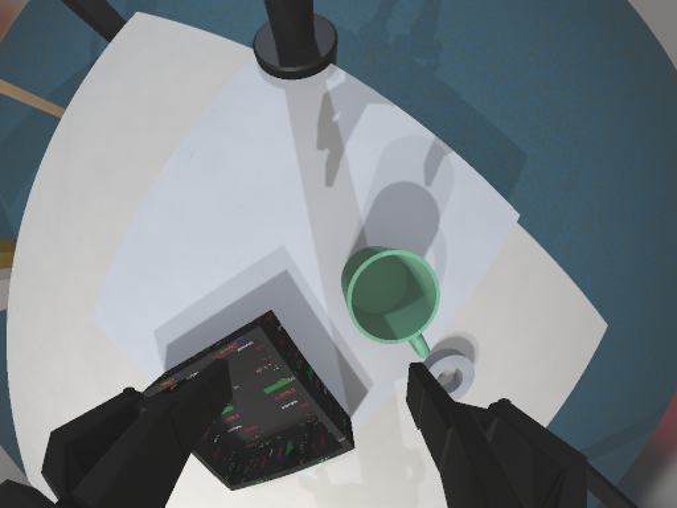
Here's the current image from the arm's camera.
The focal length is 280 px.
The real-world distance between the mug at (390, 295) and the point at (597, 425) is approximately 2417 mm.
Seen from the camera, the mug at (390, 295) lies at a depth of 264 mm.
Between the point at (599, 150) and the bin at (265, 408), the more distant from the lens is the point at (599, 150).
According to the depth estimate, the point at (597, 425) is 1164 mm from the camera.
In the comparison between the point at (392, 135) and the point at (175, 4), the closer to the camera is the point at (392, 135).
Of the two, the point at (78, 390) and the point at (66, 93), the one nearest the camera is the point at (78, 390).
